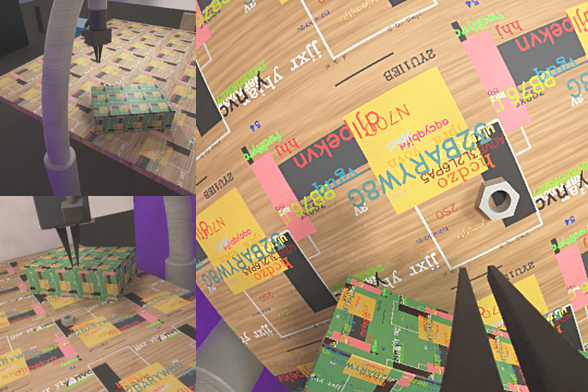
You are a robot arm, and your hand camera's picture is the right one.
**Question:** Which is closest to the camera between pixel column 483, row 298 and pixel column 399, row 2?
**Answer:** pixel column 399, row 2

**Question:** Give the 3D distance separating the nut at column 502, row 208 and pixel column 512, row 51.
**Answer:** around 11.1 centimetres

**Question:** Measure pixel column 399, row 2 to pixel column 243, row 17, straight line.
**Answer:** around 11.8 centimetres

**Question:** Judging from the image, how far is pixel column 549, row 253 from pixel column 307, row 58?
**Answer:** around 23.6 centimetres

